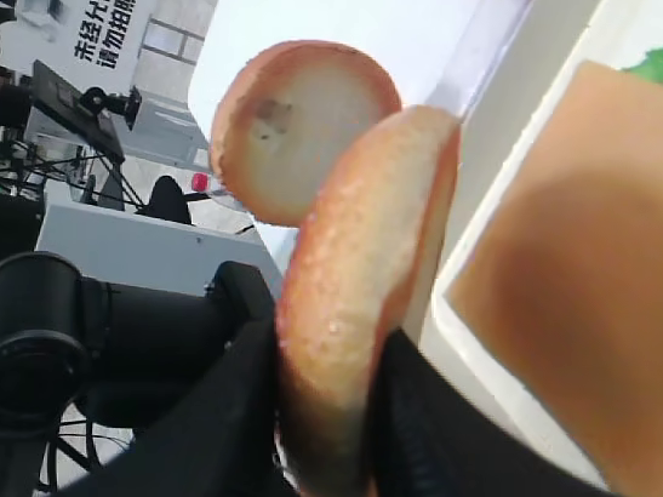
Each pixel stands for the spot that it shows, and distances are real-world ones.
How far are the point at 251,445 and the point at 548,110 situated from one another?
19.3 centimetres

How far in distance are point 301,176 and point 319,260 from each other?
0.601ft

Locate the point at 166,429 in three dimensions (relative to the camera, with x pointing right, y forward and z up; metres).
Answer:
(-0.022, 0.079, -0.024)

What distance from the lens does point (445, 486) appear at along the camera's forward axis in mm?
65

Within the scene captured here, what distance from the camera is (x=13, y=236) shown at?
0.76 meters

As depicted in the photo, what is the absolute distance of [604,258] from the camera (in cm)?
15.0

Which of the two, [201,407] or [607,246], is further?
[607,246]

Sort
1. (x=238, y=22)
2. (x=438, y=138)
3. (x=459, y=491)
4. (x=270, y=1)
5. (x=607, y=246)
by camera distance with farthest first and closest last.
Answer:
(x=238, y=22) > (x=270, y=1) > (x=607, y=246) > (x=438, y=138) > (x=459, y=491)

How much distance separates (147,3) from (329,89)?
255.4cm

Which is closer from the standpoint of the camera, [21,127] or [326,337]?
[326,337]

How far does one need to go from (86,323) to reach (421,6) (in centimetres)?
26.9

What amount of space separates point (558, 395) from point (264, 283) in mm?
305

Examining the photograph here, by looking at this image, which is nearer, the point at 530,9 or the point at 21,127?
the point at 530,9

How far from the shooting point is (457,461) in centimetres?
7.1

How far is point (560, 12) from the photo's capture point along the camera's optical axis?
0.744ft

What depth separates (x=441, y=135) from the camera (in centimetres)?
11.7

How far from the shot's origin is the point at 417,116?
0.388ft

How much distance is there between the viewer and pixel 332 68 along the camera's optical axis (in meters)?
0.27

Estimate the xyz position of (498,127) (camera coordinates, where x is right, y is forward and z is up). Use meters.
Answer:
(0.069, 0.245, 0.050)

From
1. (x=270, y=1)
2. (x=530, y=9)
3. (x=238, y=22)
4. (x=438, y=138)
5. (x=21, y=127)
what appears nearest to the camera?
(x=438, y=138)

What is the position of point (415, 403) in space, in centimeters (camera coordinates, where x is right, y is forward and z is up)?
(1.2, 8.7, -2.3)

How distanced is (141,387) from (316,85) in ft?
0.79

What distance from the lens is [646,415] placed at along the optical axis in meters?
0.14
